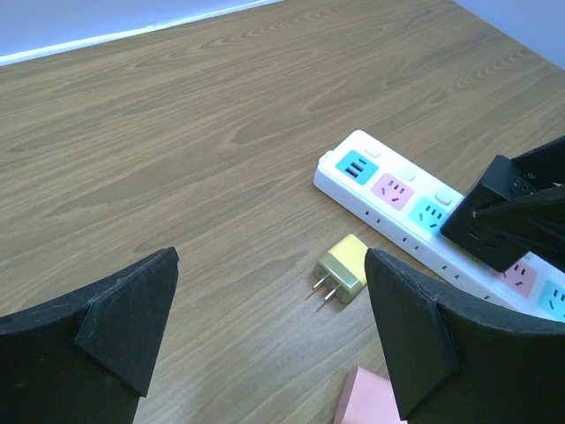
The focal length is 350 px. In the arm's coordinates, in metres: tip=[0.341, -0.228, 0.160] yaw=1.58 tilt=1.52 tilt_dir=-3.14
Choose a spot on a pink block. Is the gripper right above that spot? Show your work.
Pink block: pixel (367, 402)
Where the gripper would land: (258, 348)
Gap right in the image ≈ 0.074 m
Gap up in the image ≈ -0.040 m
Image right, in the arm's axes = (cos(yaw), sin(yaw)) = (cos(1.58), sin(1.58)) = (-0.009, 1.000)
Image up, in the arm's axes = (-sin(yaw), cos(yaw)) = (-1.000, -0.009)
Move = gap right · image right + gap up · image up = 0.074 · (-0.009, 1.000) + (-0.040) · (-1.000, -0.009) = (0.039, 0.074) m
Target = tip + move = (0.341, -0.228) + (0.039, 0.074) = (0.380, -0.154) m
Distance to move = √(0.039² + 0.074²) = 0.084 m
Lined up (within 0.02 m)? 0.084 ≥ 0.02, so no
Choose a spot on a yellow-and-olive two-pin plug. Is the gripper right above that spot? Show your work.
Yellow-and-olive two-pin plug: pixel (340, 269)
Where the gripper would land: (258, 348)
Gap right in the image ≈ 0.064 m
Gap up in the image ≈ 0.055 m
Image right, in the arm's axes = (cos(yaw), sin(yaw)) = (cos(1.58), sin(1.58)) = (-0.009, 1.000)
Image up, in the arm's axes = (-sin(yaw), cos(yaw)) = (-1.000, -0.009)
Move = gap right · image right + gap up · image up = 0.064 · (-0.009, 1.000) + 0.055 · (-1.000, -0.009) = (-0.056, 0.064) m
Target = tip + move = (0.341, -0.228) + (-0.056, 0.064) = (0.285, -0.164) m
Distance to move = √((-0.056)² + 0.064²) = 0.085 m
Lined up (within 0.02 m)? 0.085 ≥ 0.02, so no
